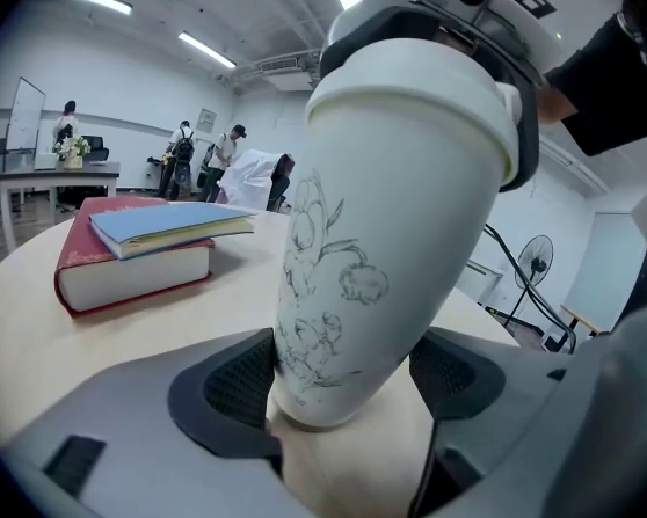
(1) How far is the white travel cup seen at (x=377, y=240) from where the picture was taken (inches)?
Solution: approximately 1.6 in
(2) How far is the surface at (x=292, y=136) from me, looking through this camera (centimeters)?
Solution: approximately 314.1 cm
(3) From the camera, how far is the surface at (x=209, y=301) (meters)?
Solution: approximately 0.184 m
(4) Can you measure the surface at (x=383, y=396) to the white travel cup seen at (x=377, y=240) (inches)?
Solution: approximately 6.4 in
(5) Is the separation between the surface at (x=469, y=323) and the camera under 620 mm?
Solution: yes
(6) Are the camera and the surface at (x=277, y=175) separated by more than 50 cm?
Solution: yes
